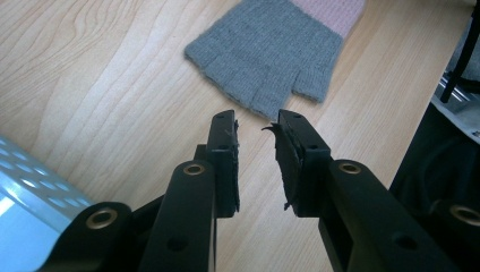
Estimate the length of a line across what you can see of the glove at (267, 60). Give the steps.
Actual size ≈ 13.2 cm
Edge pixels: (189, 60), (335, 60)
Apparent size = 335 − 189 = 146 px
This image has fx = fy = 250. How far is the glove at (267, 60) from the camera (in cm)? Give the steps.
Depth = focal length × actual size / apparent size = 250 × 13.2 / 146 = 22.6 cm
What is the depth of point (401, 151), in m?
0.22
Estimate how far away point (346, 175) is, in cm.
7.1
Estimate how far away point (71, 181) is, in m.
0.16
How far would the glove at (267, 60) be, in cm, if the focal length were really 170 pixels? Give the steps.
Depth = focal length × actual size / apparent size = 170 × 13.2 / 146 = 15.4 cm
